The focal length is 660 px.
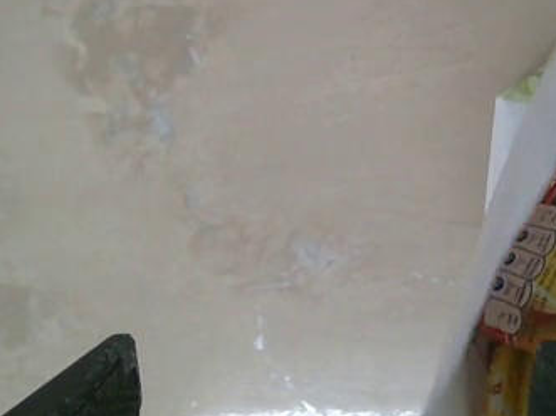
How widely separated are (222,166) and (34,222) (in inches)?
5.02

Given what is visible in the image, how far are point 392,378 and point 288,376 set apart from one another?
0.058 meters

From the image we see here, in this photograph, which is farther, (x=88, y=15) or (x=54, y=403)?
(x=88, y=15)

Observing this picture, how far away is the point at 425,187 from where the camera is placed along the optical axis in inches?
13.08

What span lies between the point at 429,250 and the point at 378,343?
0.057 meters

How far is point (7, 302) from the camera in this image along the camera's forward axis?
1.398 feet

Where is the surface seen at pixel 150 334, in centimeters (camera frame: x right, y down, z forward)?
(-7.3, 7.3, 39.8)

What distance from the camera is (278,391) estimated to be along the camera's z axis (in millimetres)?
378

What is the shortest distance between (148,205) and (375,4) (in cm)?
16.9

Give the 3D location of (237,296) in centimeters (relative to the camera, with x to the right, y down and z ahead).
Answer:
(-2.2, 4.8, 37.6)

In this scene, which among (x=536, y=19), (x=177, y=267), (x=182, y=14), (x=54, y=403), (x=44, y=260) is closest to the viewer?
(x=54, y=403)

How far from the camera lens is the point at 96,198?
1.293ft

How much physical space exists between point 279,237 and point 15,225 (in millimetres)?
168

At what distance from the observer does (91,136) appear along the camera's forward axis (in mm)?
388

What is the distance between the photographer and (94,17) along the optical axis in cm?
37.5

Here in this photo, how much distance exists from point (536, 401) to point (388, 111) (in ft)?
0.840

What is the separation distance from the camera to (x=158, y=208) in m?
0.383

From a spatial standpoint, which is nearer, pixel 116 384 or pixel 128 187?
pixel 116 384

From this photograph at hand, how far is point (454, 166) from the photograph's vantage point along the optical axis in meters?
0.326

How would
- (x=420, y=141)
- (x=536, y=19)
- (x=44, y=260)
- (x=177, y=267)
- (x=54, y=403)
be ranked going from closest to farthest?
(x=54, y=403)
(x=536, y=19)
(x=420, y=141)
(x=177, y=267)
(x=44, y=260)

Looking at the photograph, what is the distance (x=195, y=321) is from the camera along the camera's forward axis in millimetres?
387

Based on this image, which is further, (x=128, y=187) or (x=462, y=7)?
(x=128, y=187)

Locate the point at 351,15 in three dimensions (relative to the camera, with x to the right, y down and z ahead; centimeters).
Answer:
(3.8, -9.8, 32.9)
